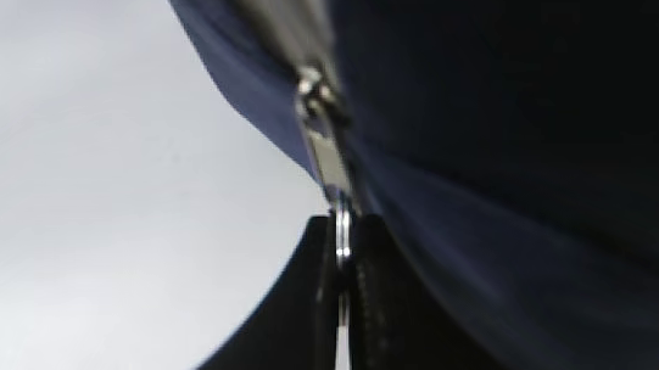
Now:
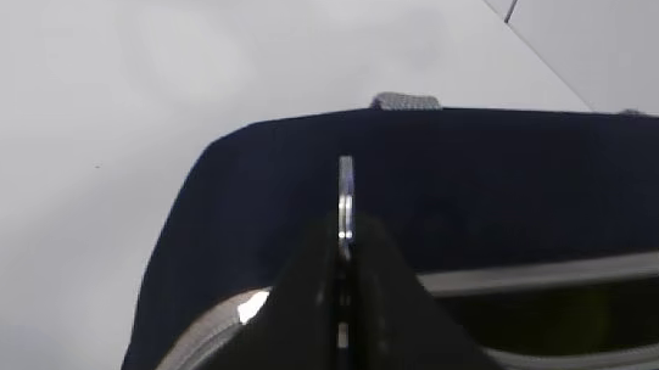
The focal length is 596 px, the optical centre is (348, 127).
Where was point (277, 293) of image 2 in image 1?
on the gripper
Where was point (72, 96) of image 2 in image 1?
out of view
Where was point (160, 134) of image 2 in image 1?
out of view
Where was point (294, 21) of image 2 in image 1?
out of view
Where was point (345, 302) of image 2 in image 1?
on the gripper
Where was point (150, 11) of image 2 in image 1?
out of view
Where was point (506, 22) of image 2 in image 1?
out of view
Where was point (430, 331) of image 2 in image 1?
on the gripper
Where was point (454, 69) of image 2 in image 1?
out of view
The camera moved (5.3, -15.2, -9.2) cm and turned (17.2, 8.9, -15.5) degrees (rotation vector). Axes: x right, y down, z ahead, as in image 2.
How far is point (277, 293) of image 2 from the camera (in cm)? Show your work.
Match in image 1: it moves with the camera, so can't triangulate
Depth ≈ 8.7 cm
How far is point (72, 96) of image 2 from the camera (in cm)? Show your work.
Match in image 1: out of view, so can't triangulate
Depth ≈ 48.9 cm
